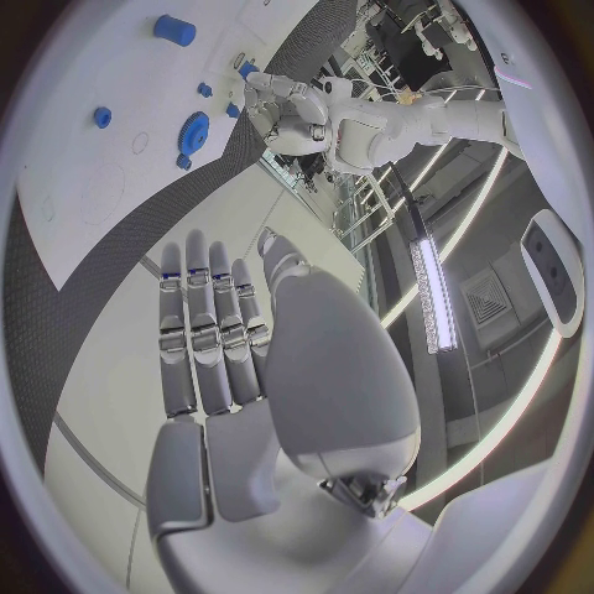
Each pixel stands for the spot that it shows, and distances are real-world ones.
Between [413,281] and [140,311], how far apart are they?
10.464 feet

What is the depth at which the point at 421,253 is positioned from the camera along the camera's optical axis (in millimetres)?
562

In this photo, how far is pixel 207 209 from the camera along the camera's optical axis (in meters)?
1.19

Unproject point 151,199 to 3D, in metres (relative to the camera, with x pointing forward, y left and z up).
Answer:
(0.216, 0.247, 0.138)

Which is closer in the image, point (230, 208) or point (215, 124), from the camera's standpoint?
point (215, 124)

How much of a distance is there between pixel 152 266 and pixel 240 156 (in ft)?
2.41

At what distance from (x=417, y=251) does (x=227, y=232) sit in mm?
1287

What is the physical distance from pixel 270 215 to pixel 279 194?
0.599 feet

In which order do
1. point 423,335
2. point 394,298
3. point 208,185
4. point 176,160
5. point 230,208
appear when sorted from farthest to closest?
point 394,298 → point 423,335 → point 230,208 → point 208,185 → point 176,160

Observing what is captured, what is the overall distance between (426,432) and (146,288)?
314.3 cm

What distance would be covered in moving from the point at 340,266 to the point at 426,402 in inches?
77.77

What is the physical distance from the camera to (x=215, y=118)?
224mm

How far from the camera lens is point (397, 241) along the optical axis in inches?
106.41

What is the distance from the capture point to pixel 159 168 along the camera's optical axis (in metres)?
0.18

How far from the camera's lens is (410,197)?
604 mm

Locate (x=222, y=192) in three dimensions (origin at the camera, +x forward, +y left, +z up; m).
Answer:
(1.215, 0.571, 0.694)

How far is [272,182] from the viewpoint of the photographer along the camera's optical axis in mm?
1370

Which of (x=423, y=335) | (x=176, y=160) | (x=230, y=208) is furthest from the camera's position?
(x=423, y=335)

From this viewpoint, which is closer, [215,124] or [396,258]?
[215,124]

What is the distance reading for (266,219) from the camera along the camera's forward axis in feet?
4.57

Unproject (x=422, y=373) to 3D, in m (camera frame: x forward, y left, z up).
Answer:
(1.897, -1.895, -0.878)

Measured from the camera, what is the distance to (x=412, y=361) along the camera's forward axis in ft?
6.86

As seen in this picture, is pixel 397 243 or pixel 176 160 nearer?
pixel 176 160
